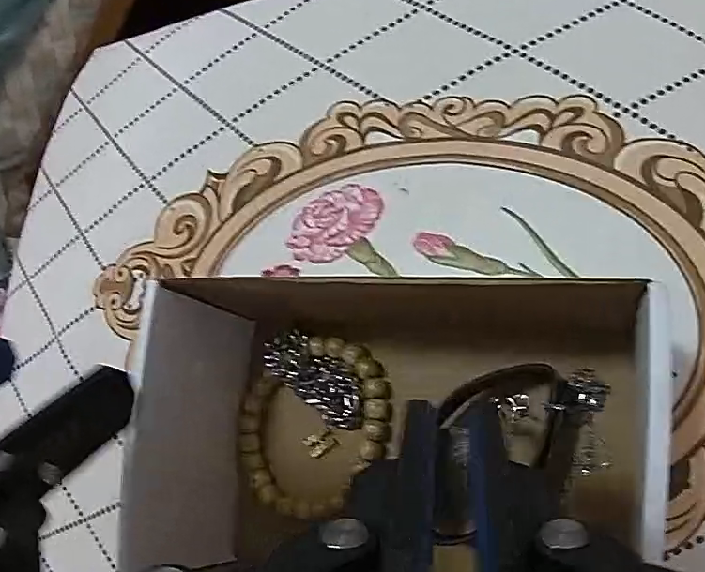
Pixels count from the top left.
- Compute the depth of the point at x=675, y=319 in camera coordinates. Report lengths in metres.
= 0.196
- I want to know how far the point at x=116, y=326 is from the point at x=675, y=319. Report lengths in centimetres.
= 28.6
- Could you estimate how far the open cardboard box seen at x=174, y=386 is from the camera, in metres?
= 0.219
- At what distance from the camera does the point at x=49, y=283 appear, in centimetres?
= 35.5
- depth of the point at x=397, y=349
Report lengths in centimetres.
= 23.6
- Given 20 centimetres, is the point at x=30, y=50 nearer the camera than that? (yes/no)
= No
